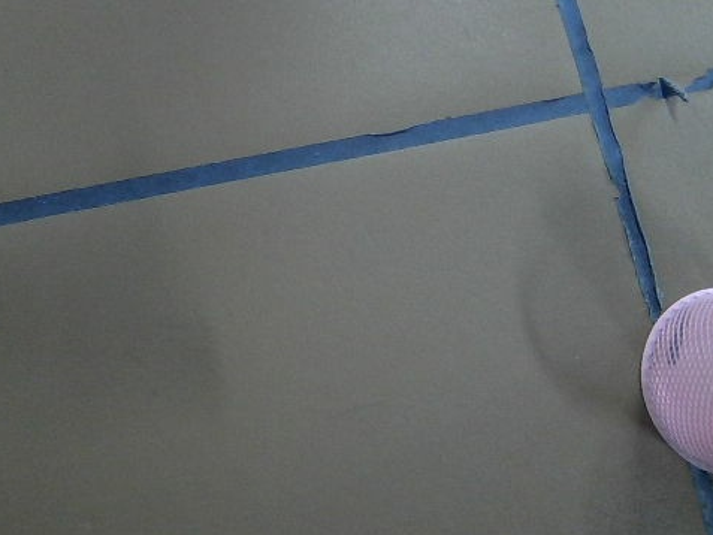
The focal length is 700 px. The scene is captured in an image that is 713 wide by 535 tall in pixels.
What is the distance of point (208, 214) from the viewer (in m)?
0.306

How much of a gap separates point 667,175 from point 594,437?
0.126 meters

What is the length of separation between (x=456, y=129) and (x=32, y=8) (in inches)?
8.05

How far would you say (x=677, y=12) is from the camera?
1.132ft

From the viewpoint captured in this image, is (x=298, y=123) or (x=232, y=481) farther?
(x=298, y=123)

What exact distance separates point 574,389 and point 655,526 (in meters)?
0.066

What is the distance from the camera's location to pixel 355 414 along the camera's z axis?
0.989ft

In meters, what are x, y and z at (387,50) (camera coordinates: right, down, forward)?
(0.015, -0.103, 0.326)

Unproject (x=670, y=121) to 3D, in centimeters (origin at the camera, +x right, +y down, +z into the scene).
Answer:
(14.9, -7.0, 33.6)

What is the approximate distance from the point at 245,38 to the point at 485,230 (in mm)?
142

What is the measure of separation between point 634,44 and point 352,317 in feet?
0.629

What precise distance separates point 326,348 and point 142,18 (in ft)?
0.573

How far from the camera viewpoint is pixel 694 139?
336mm

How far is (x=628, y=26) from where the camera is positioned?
1.119 feet

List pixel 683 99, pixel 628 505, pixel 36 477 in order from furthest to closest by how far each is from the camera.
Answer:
1. pixel 683 99
2. pixel 628 505
3. pixel 36 477

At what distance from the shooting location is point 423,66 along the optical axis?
0.327 m

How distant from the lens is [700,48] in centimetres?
34.4

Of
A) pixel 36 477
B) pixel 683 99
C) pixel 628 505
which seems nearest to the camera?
pixel 36 477

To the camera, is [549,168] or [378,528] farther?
[549,168]

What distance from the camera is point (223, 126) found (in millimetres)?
313

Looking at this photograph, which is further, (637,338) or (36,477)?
(637,338)

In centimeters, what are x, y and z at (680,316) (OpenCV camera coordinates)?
(14.1, 2.1, 31.1)

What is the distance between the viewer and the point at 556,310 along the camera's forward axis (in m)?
0.317
